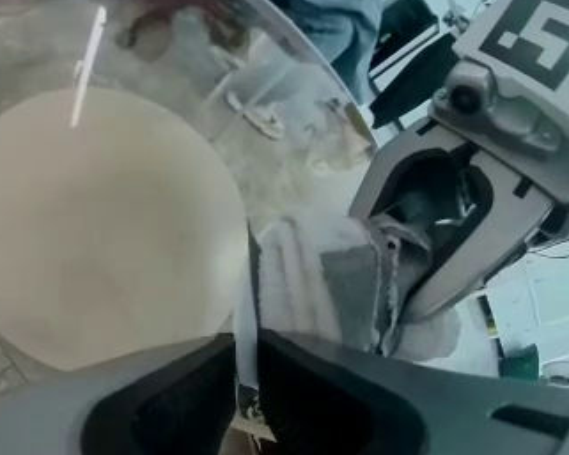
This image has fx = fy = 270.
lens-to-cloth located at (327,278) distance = 102 mm.
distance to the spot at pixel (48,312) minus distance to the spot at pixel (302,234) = 132 mm.
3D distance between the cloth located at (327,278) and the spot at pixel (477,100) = 127 mm.
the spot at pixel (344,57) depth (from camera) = 843 mm.
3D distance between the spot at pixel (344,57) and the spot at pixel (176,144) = 727 mm.
